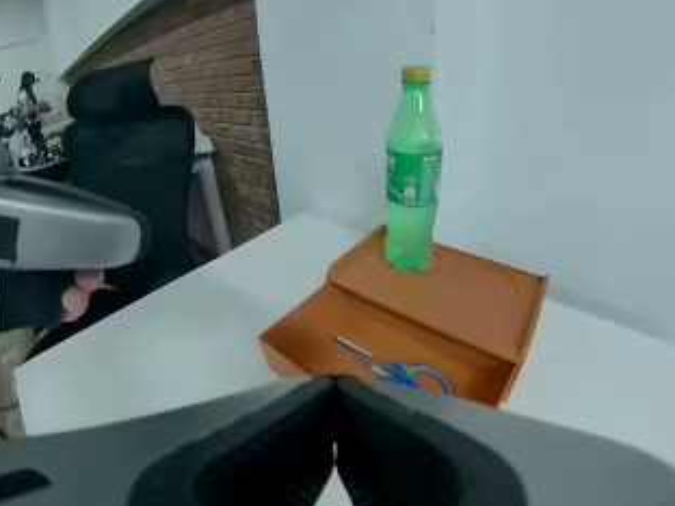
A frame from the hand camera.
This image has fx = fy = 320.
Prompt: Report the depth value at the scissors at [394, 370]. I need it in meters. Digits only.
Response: 0.334

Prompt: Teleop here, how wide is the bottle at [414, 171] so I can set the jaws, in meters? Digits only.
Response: 0.057

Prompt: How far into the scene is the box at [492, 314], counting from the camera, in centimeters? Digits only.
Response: 32.5

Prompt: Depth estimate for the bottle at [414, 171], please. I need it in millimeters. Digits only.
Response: 329

